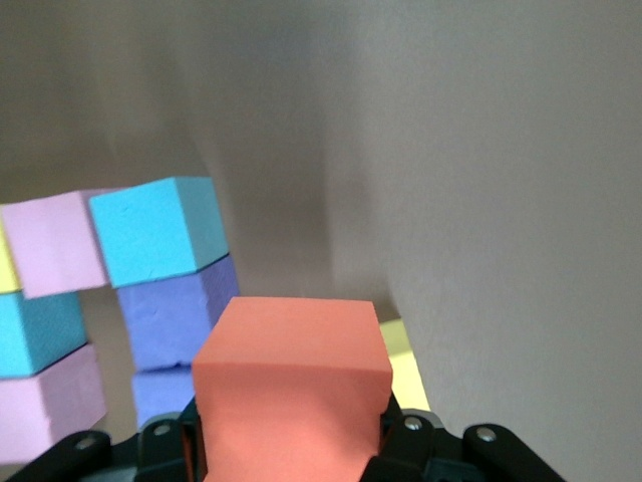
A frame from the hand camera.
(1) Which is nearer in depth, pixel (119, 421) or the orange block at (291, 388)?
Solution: orange block at (291, 388)
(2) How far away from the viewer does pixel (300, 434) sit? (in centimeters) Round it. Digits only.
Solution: 12
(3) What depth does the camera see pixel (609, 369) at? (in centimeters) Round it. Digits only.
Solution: 28
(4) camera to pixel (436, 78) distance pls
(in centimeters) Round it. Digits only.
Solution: 27
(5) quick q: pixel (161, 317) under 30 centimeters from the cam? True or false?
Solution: true
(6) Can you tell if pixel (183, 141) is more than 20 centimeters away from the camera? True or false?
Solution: true
